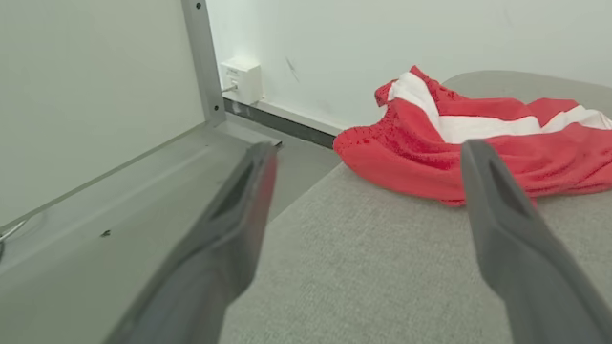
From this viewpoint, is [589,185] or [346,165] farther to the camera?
[346,165]

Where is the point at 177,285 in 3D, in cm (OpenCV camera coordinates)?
(-2.0, 1.8, 7.7)

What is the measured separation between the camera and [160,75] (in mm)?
926

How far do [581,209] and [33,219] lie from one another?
37.45 inches

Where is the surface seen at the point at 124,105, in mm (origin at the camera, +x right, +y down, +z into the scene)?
(-331, -124, 891)

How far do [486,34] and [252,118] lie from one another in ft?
2.014

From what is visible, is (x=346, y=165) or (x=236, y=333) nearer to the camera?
(x=236, y=333)

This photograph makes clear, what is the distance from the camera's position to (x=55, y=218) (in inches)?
37.44

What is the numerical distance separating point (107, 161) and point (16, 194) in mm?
155

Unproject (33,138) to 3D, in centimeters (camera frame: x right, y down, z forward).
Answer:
(-43.5, -5.6, 78.9)

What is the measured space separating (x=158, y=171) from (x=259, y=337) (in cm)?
83.3

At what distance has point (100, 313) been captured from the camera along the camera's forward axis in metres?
0.755

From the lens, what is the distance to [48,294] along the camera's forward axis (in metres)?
0.799

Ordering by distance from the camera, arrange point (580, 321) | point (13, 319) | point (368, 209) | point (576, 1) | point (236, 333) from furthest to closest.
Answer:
point (13, 319), point (576, 1), point (368, 209), point (236, 333), point (580, 321)

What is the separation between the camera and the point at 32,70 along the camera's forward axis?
2.471 ft

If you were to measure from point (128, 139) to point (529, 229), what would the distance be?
0.924m

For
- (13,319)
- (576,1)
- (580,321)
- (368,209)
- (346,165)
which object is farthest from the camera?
(13,319)

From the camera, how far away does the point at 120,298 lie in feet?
2.537

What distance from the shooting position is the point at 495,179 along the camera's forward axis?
0.090 meters

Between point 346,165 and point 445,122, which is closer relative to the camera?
point 445,122

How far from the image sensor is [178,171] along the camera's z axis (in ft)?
3.523

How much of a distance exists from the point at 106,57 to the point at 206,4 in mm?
224

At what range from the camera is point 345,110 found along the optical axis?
3.180 feet
